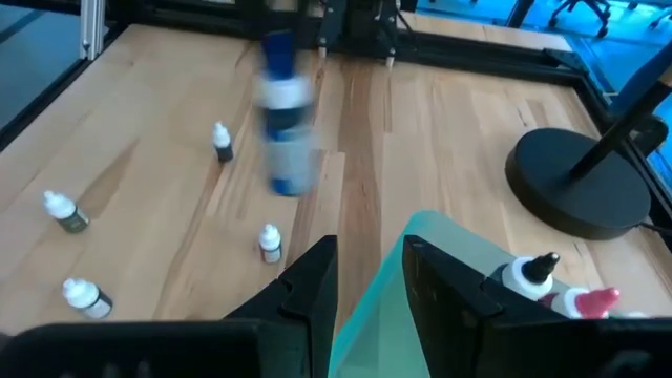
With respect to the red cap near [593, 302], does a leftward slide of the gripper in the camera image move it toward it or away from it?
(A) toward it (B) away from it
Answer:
B
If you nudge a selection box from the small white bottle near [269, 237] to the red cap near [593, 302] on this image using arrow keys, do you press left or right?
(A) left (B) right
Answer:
B
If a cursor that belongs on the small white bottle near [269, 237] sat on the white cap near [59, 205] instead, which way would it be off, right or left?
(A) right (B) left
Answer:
B
